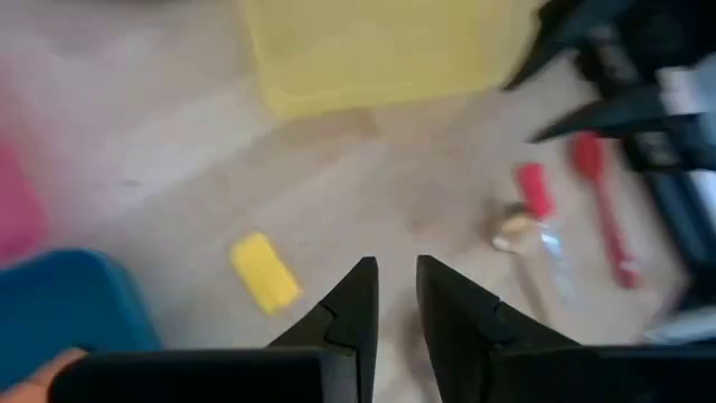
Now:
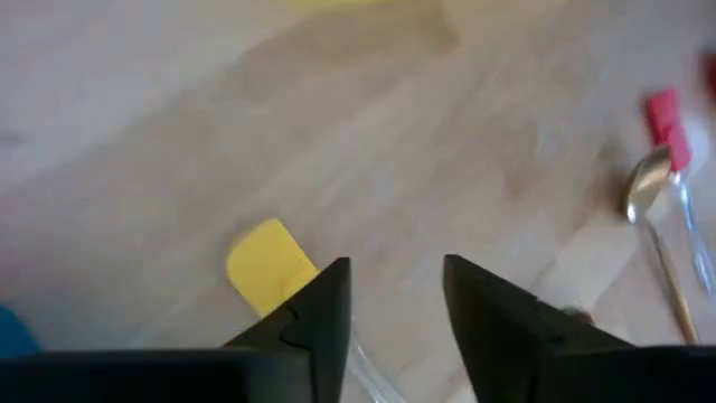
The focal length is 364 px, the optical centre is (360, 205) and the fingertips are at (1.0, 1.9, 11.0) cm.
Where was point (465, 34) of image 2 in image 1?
[386, 129]
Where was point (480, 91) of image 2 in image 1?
[393, 164]
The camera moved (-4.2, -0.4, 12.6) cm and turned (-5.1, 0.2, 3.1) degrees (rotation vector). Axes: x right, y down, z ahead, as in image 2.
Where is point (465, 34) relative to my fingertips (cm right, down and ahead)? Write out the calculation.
In image 1: (386, 129)
Lens distortion: small
With the camera's turn undone = (386, 129) rotated by (5.1, -0.2, -3.1) degrees = (380, 93)
Disparity in x = 380 - 465 = -85 px
Pixels from centre = 380 - 360 = 20 px
Depth = (focal length * move right - pixels from centre * move ahead) / disparity = (364 * (-4.2) - 20 * 12.6) / (-85) = (-1528.8 - 252) / (-85) = -1780.8 / (-85) = 21.0 cm
Right of the camera = (x - centre x) * depth / focal length = (465 - 360) * 21.0 / 364 = 6.1 cm
Down from the camera = (y - centre y) * depth / focal length = (34 - 205) * 21.0 / 364 = -9.9 cm
Offset = (right, down, depth) - fingertips = (6.1, -9.9, 21.0) - (1.0, 1.9, 11.0) = (5.1, -11.8, 10.0) cm
Between the fingers? no
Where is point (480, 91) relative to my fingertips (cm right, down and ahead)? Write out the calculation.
In image 1: (393, 164)
Lens distortion: small
With the camera's turn undone = (393, 164) rotated by (5.1, -0.2, -3.1) degrees = (389, 129)
Disparity in x = 389 - 480 = -91 px
Pixels from centre = 389 - 360 = 29 px
Depth = (focal length * move right - pixels from centre * move ahead) / disparity = (364 * (-4.2) - 29 * 12.6) / (-91) = (-1528.8 - 365.4) / (-91) = -1894.2 / (-91) = 20.8 cm
Right of the camera = (x - centre x) * depth / focal length = (480 - 360) * 20.8 / 364 = 6.9 cm
Down from the camera = (y - centre y) * depth / focal length = (91 - 205) * 20.8 / 364 = -6.5 cm
Offset = (right, down, depth) - fingertips = (6.9, -6.5, 20.8) - (1.0, 1.9, 11.0) = (5.9, -8.4, 9.8) cm
Between the fingers? no
